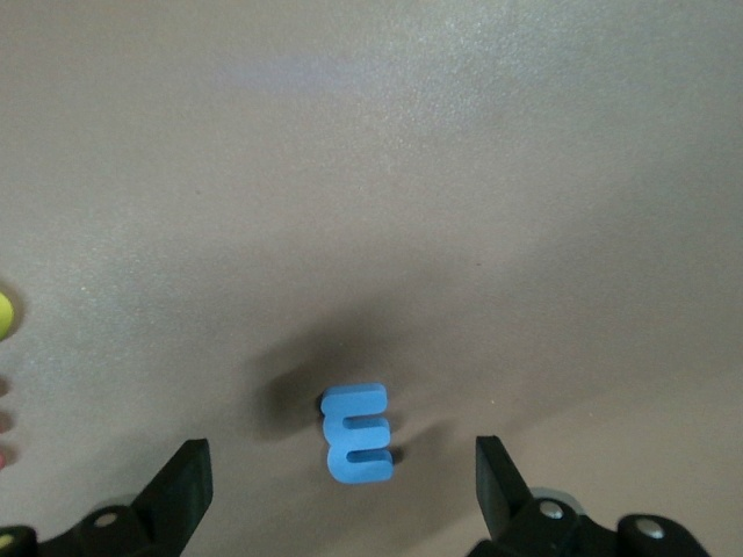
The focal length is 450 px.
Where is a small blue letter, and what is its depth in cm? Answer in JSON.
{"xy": [356, 434], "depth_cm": 16.3}
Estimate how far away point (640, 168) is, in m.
0.16
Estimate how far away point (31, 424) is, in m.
0.17
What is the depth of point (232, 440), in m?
0.17
